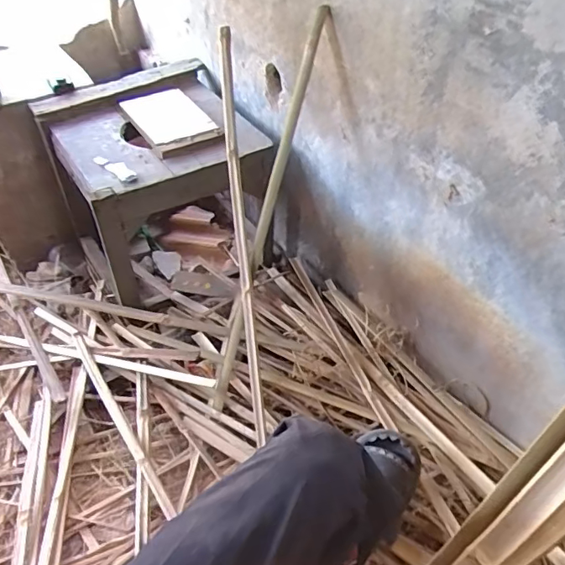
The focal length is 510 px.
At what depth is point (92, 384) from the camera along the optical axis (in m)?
1.104

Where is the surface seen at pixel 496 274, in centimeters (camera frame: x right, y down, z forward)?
(35.4, -1.4, 84.5)

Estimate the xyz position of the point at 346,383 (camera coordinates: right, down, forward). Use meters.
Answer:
(0.137, 0.215, 1.094)

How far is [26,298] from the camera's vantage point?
4.113 feet

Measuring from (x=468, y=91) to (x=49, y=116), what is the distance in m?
0.858

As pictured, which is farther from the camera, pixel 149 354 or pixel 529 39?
pixel 149 354

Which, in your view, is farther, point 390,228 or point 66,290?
point 66,290

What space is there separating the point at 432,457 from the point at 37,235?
1087 mm

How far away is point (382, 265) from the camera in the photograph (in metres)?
1.104

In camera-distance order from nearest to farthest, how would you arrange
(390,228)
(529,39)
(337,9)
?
(529,39) → (337,9) → (390,228)

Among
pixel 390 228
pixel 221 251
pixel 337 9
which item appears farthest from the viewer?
pixel 221 251

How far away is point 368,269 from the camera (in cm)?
114.5

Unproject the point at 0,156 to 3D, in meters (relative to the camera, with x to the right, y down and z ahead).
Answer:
(-0.642, -0.287, 1.174)

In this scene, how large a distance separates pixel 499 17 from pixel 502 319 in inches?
18.52

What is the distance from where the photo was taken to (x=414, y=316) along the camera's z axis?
107.5cm

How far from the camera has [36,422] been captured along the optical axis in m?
1.036

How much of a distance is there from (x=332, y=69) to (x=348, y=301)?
525mm

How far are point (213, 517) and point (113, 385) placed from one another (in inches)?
28.57

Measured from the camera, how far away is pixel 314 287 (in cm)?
131.6

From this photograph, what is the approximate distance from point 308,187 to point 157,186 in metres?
0.360

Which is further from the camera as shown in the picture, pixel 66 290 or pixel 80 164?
pixel 66 290

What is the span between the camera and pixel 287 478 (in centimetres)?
47.1

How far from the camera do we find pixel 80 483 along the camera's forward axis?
0.986m
